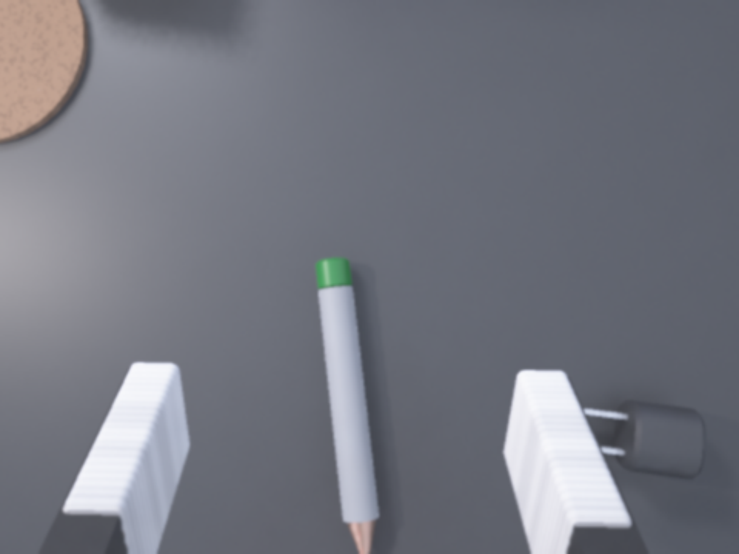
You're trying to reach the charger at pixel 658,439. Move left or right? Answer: right
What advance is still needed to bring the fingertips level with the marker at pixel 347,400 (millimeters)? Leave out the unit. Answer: 88
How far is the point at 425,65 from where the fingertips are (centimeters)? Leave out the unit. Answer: 18.4
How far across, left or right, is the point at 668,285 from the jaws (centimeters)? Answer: right 12.4
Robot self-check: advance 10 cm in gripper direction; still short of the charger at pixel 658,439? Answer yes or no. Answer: no
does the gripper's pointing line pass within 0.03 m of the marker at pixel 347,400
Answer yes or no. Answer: no
